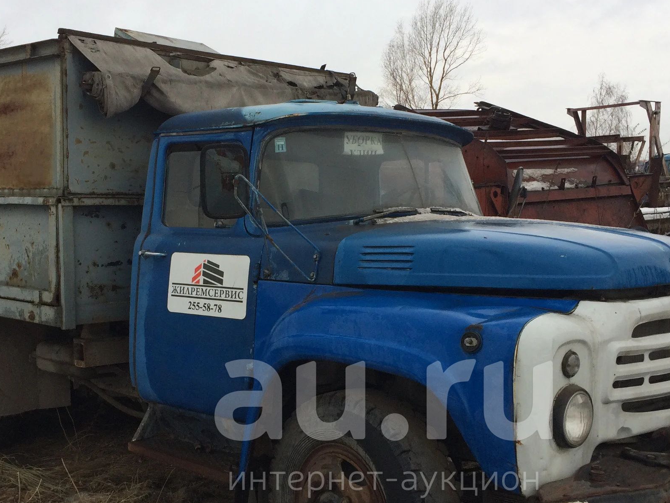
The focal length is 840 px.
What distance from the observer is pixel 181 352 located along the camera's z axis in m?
4.32

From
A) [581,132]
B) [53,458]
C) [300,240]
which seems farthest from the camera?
[581,132]

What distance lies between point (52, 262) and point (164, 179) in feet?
2.86

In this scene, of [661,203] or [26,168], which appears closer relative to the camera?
[26,168]

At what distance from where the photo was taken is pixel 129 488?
16.8 ft

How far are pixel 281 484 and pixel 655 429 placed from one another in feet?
5.21

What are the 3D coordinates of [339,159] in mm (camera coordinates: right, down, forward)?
(19, -451, 4159)

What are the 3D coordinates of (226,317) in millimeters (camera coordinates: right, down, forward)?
(-536, 328, 4115)

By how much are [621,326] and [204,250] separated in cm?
204

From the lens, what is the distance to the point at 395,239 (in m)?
3.61

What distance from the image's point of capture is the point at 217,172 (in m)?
4.11

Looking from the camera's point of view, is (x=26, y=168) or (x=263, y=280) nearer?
(x=263, y=280)

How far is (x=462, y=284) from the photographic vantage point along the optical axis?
3361 mm

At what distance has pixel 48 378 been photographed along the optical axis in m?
5.90

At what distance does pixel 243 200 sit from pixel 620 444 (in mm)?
1979

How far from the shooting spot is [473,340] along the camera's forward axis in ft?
9.91

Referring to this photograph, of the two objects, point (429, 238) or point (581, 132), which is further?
point (581, 132)

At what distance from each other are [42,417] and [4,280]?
6.51 feet

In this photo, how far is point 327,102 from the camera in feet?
15.1

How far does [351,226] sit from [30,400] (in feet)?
10.4

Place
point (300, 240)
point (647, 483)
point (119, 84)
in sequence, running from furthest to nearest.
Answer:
point (119, 84)
point (300, 240)
point (647, 483)

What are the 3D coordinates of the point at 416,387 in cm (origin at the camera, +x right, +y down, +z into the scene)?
(34, 56, 348)

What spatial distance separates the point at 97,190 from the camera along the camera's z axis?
4.86 metres
